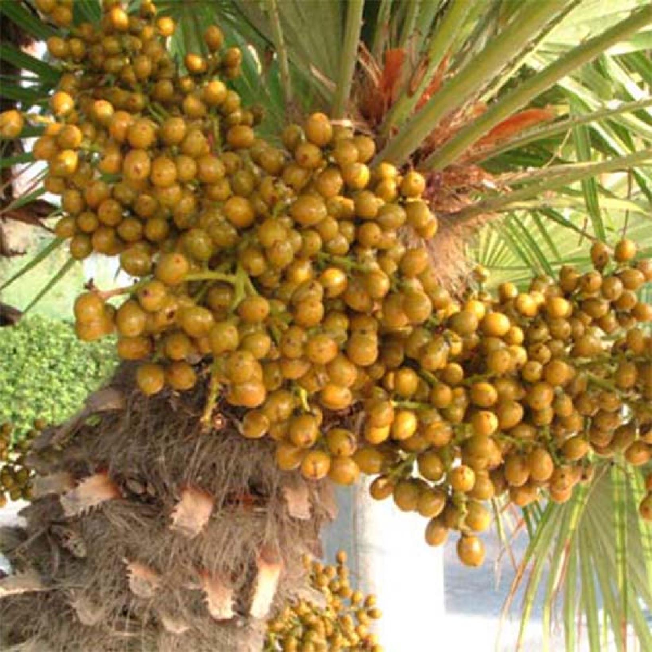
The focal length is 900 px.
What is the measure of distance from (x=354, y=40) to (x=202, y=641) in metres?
0.75

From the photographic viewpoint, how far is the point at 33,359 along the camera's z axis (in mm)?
6535

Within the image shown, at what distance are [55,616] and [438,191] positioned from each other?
717 millimetres

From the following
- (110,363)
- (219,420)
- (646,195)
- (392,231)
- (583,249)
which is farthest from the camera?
(583,249)

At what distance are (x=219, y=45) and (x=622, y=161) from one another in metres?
0.45

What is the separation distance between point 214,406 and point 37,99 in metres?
0.76

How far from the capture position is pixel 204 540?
1.08 meters

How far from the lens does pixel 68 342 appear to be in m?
6.73

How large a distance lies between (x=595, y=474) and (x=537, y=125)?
71 cm

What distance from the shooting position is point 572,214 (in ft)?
7.14

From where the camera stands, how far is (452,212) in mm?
1058

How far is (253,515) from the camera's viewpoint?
110 centimetres

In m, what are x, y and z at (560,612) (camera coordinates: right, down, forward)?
(1.35, 1.65, 5.18)

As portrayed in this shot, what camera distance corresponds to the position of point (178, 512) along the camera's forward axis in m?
1.03

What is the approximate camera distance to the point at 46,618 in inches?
45.4

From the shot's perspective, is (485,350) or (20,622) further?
(20,622)

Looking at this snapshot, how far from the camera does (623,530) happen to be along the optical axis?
149 cm

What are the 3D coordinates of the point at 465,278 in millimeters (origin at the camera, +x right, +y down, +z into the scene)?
(169, -58, 1091)

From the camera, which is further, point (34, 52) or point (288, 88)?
point (34, 52)

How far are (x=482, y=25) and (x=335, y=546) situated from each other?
1525 mm

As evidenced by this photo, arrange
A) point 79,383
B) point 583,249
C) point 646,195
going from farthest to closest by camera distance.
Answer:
point 79,383
point 583,249
point 646,195

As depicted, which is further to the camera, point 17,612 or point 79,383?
point 79,383

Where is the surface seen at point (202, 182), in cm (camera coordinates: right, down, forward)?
(-11, -13, 79)
